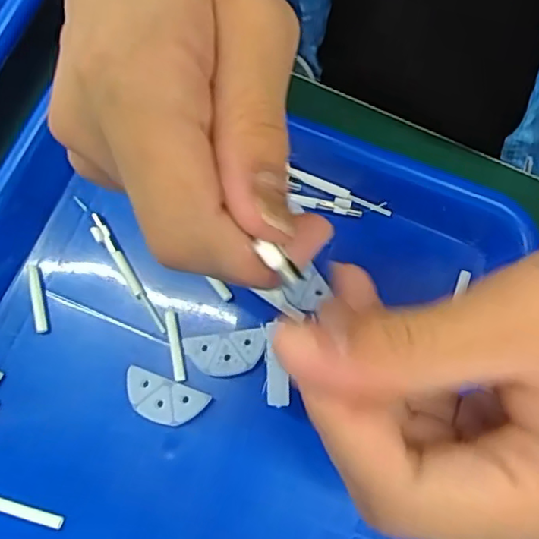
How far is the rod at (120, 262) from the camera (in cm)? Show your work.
Edges: (82, 200), (159, 331)
Physical span ~ 7.4 cm
Span in the image = sqrt((159 - 82)**2 + (331 - 200)**2) = 152 px
Focal length ~ 590 px
Depth = focal length * physical span / span in the image = 590 * 7.4 / 152 = 28.7 cm
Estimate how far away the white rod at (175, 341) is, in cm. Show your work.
Edges: (169, 308), (181, 382)
Physical span ~ 3.5 cm
Span in the image = sqrt((181 - 169)**2 + (382 - 308)**2) = 75 px
Depth = focal length * physical span / span in the image = 590 * 3.5 / 75 = 27.5 cm
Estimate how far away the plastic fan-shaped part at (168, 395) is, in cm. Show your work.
Edges: (126, 371), (210, 402)
Physical span ~ 4.1 cm
Span in the image = sqrt((210 - 126)**2 + (402 - 371)**2) = 90 px
Depth = focal length * physical span / span in the image = 590 * 4.1 / 90 = 26.9 cm
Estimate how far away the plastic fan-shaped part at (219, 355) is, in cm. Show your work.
Edges: (185, 355), (266, 343)
Physical span ~ 3.8 cm
Span in the image = sqrt((266 - 185)**2 + (355 - 343)**2) = 82 px
Depth = focal length * physical span / span in the image = 590 * 3.8 / 82 = 27.3 cm
